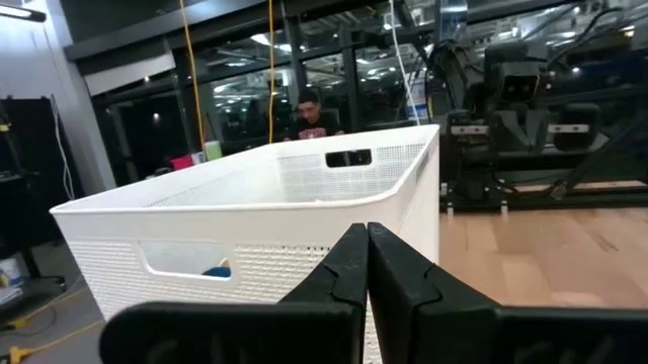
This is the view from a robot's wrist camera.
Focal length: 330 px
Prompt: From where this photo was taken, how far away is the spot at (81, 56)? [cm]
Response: Depth: 354.5 centimeters.

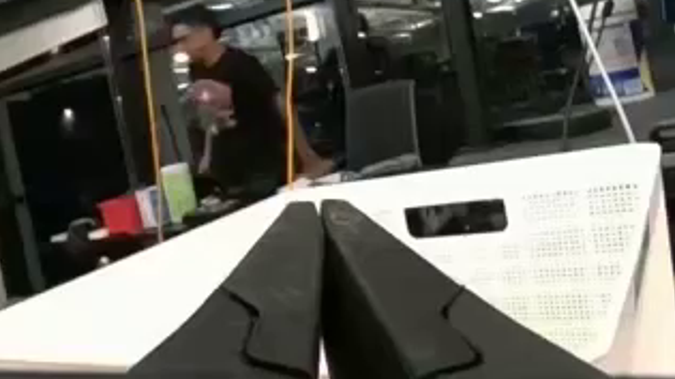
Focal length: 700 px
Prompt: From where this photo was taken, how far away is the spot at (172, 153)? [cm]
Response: Depth: 363.3 centimeters.

